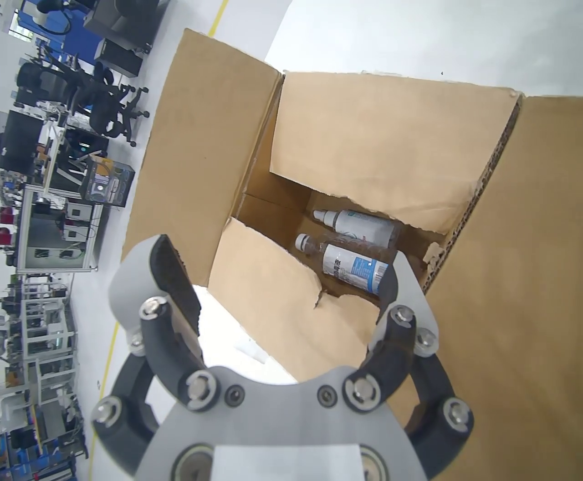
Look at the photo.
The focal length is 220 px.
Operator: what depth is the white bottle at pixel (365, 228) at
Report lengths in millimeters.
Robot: roughly 313 mm
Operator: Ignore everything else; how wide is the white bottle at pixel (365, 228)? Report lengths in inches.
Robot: roughly 1.5 in
